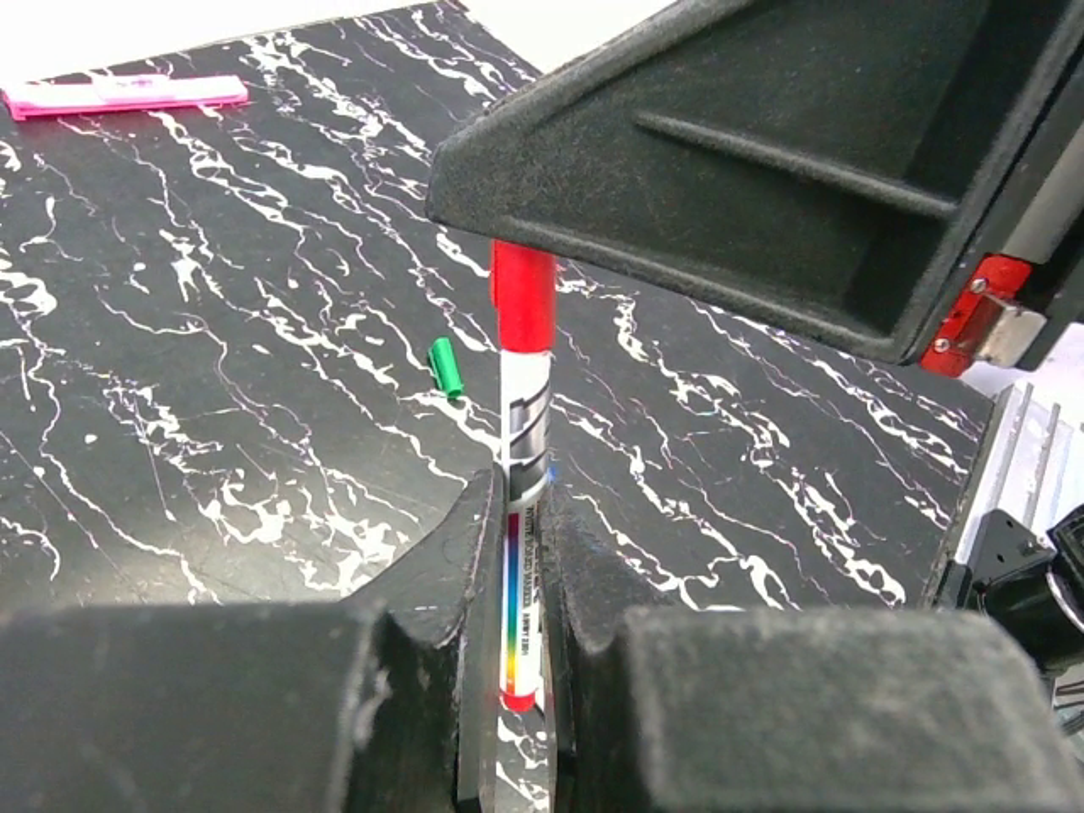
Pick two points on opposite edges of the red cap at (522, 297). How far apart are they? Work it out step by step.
Physical size ≈ 1.2 cm
Edge pixels: (492, 297), (556, 297)
Apparent size = 556 − 492 = 64 px
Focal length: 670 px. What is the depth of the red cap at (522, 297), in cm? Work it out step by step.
Depth = focal length × physical size / apparent size = 670 × 1.2 / 64 = 12.6 cm
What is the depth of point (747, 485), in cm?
45.2
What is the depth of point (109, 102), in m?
0.47
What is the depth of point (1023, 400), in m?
0.61
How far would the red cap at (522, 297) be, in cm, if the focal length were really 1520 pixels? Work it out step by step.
Depth = focal length × physical size / apparent size = 1520 × 1.2 / 64 = 28.5 cm
